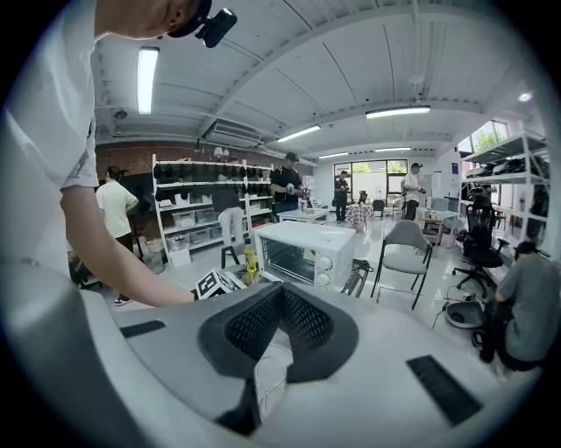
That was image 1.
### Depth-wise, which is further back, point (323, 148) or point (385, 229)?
point (323, 148)

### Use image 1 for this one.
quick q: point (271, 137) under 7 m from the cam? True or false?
true

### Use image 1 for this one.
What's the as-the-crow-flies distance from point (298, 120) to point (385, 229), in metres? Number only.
4.16

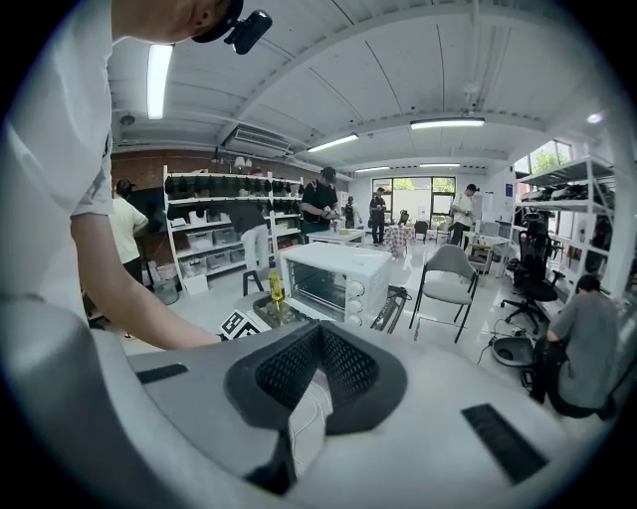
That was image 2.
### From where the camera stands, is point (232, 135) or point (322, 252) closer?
point (322, 252)

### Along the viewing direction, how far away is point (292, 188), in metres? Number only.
3.91

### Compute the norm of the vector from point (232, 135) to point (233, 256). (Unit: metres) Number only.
2.51

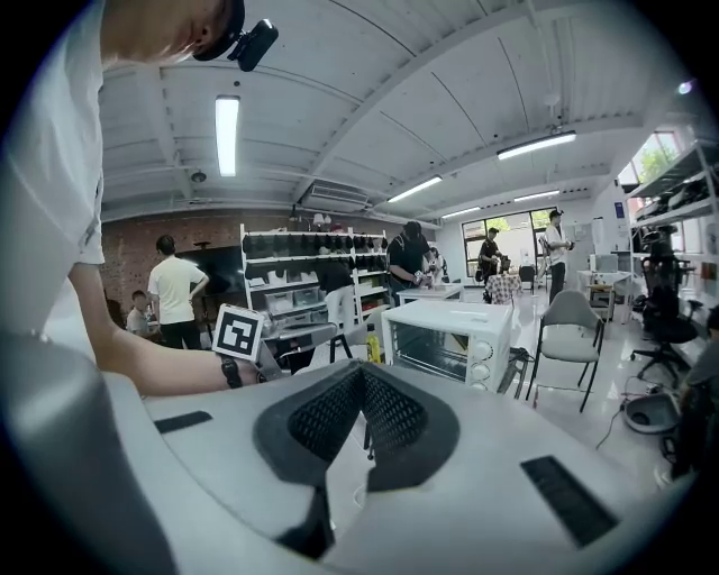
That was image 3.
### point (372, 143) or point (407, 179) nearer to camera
point (372, 143)

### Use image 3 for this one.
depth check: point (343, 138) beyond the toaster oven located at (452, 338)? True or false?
true

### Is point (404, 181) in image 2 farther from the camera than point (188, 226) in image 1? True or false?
true

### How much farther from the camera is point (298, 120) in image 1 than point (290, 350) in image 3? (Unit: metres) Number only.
2.73

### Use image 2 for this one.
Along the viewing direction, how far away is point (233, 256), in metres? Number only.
2.89

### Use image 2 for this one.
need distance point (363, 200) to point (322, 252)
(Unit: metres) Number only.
6.09

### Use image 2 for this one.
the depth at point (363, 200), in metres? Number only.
6.09

